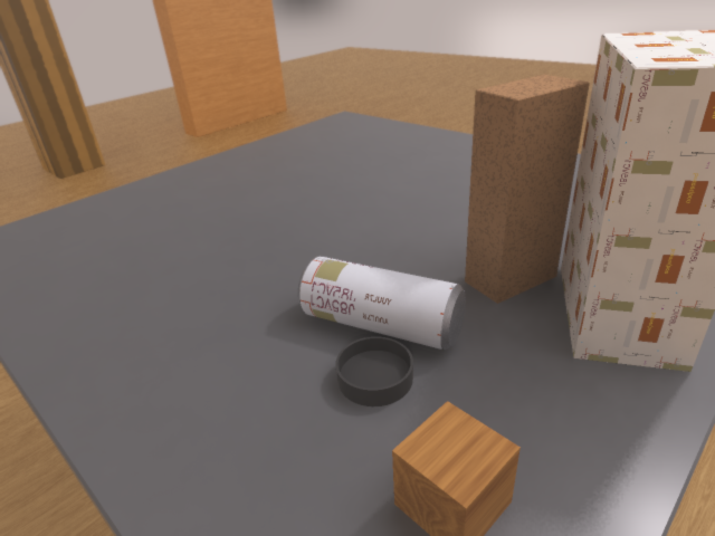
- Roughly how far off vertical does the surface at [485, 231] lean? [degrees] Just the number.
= 0
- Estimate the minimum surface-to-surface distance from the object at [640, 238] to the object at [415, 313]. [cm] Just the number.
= 8.4
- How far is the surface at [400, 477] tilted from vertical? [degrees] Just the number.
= 0
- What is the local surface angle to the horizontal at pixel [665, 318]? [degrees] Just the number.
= 90
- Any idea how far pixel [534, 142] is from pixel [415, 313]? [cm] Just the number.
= 15.9
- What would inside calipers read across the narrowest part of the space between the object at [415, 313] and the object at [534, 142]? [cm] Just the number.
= 4.5
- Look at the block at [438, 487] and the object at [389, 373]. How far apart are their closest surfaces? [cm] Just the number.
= 5.4
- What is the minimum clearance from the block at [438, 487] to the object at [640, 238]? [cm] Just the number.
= 13.5
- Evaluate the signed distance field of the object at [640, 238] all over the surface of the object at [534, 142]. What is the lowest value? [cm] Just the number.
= 0.5
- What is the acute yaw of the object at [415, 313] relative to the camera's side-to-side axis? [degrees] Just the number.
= 26
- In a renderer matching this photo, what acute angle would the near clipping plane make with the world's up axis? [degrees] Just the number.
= 32
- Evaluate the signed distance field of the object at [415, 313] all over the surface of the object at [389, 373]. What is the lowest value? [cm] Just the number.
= 0.6
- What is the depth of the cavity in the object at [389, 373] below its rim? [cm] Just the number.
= 1.2
